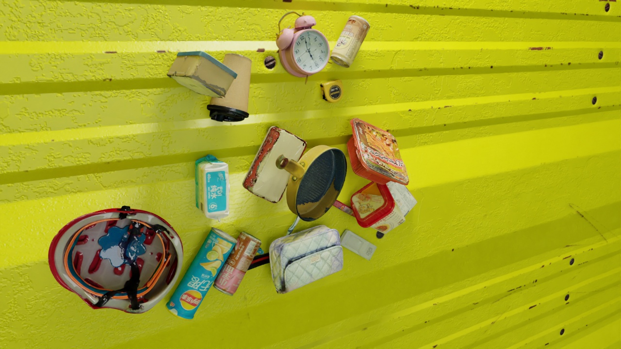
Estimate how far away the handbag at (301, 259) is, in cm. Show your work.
Edge pixels: (270, 269), (341, 247)
Real size across the view ≈ 19.2 cm
Size in the image = √((341 − 270)² + (269 − 247)²) = 74 px
Focal length ≈ 450 px
Depth = focal length × real size ÷ size in the image = 450 × 19.2 ÷ 74 = 116.8 cm
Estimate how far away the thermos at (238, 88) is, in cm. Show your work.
Edge pixels: (231, 53), (227, 121)
Real size across the view ≈ 14.9 cm
Size in the image = √((231 − 227)² + (121 − 53)²) = 68 px
Depth = focal length × real size ÷ size in the image = 450 × 14.9 ÷ 68 = 98.6 cm
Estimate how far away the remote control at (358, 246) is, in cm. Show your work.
Edge pixels: (340, 235), (373, 253)
Real size across the view ≈ 10.6 cm
Size in the image = √((373 − 340)² + (253 − 235)²) = 38 px
Depth = focal length × real size ÷ size in the image = 450 × 10.6 ÷ 38 = 125.5 cm
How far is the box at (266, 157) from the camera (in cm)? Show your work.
Edge pixels: (290, 132), (259, 197)
Real size across the view ≈ 16.9 cm
Size in the image = √((290 − 259)² + (197 − 132)²) = 72 px
Depth = focal length × real size ÷ size in the image = 450 × 16.9 ÷ 72 = 105.6 cm
